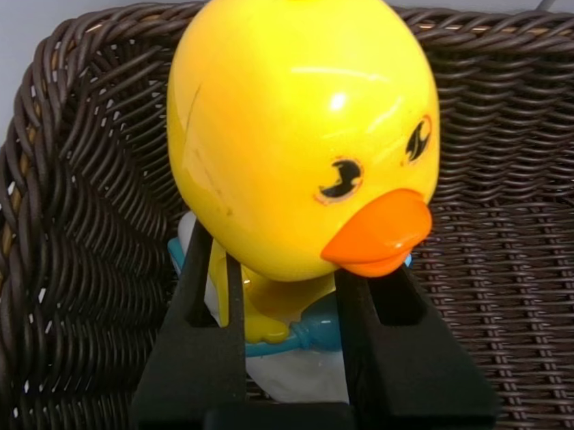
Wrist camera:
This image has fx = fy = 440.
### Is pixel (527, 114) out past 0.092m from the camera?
Yes

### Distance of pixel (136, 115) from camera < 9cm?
No

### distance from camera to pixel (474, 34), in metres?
0.163m

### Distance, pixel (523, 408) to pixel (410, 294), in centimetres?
14.3cm

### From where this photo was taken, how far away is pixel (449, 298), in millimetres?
226mm

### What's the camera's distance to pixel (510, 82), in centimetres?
18.2cm

